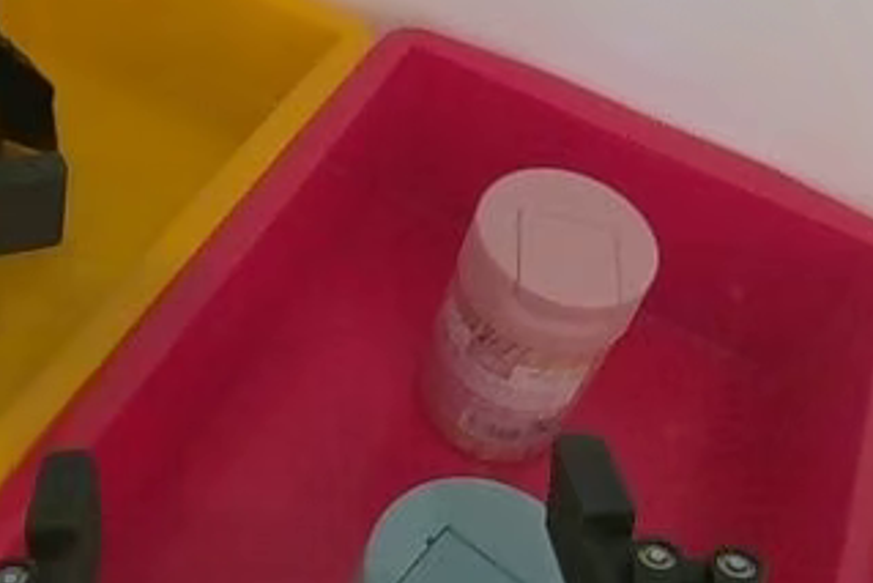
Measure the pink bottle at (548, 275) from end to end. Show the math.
True size ≈ 9.0 cm
Edges: (462, 448), (596, 181)
Size in the image = √((596 - 462)² + (448 - 181)²) = 299 px
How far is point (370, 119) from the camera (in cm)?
35.1
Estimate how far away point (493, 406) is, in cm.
31.0
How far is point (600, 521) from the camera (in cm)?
15.5
